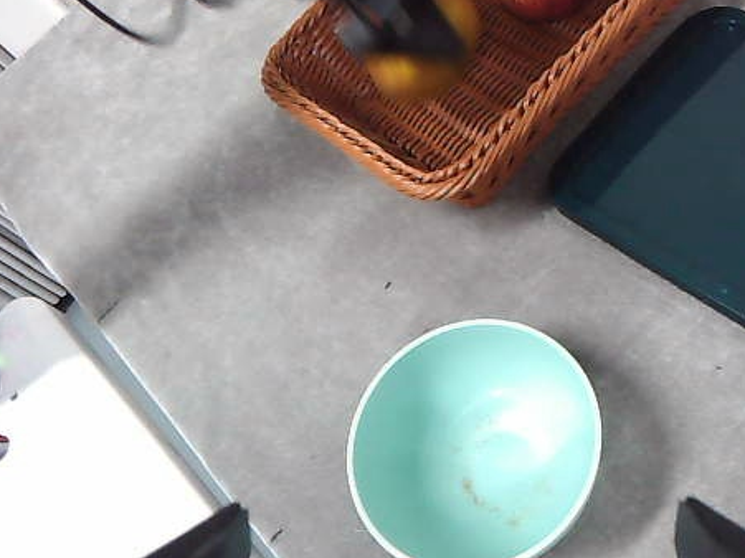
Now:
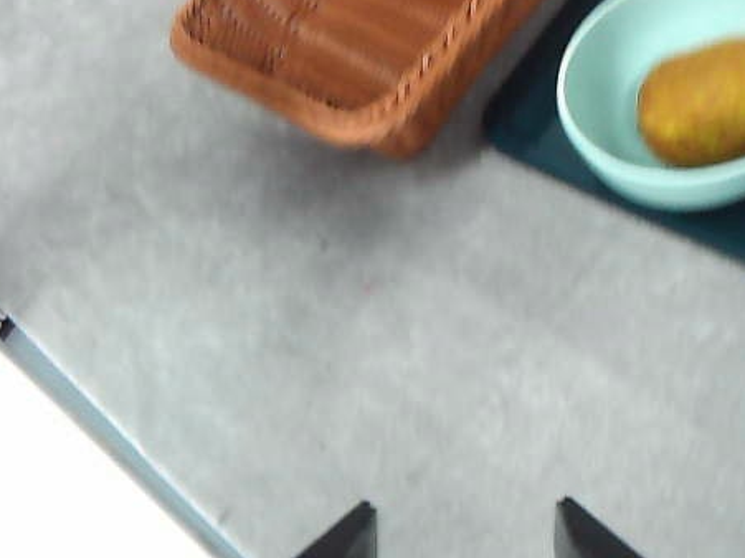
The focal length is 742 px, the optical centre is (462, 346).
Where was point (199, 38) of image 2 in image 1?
[288, 73]
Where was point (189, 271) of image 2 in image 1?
[260, 295]
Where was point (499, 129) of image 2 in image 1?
[564, 194]
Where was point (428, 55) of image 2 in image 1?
[505, 121]
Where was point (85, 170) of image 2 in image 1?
[171, 185]
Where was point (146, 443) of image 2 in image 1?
[209, 455]
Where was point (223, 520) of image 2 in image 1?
[275, 538]
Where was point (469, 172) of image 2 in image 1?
[532, 230]
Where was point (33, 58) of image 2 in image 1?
[129, 68]
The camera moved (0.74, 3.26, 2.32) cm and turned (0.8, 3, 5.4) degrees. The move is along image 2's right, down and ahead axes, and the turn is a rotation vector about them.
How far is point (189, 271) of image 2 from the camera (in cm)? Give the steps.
Match in image 1: (260, 295)
Lens distortion: small
With the camera's turn undone = (260, 295) rotated by (-0.8, -3, -5.4) degrees = (214, 326)
Disparity in y = 326 - 271 = 55 px
Pixels from centre = 326 - 346 = -20 px
Depth = (focal length * move down - pixels from centre * move ahead) / disparity = (742 * 3.26 - (-20) * 2.32) / 55 = (2418.92 - (-46.4)) / 55 = 2465.32 / 55 = 44.8 cm
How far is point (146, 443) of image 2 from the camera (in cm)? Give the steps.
Match in image 1: (209, 455)
Lens distortion: small
With the camera's turn undone = (209, 455) rotated by (-0.8, -3, -5.4) degrees = (176, 494)
Disparity in y = 494 - 443 = 51 px
Pixels from centre = 494 - 346 = 148 px
Depth = (focal length * move down - pixels from centre * move ahead) / disparity = (742 * 3.26 - 148 * 2.32) / 51 = (2418.92 - 343.36) / 51 = 2075.56 / 51 = 40.7 cm
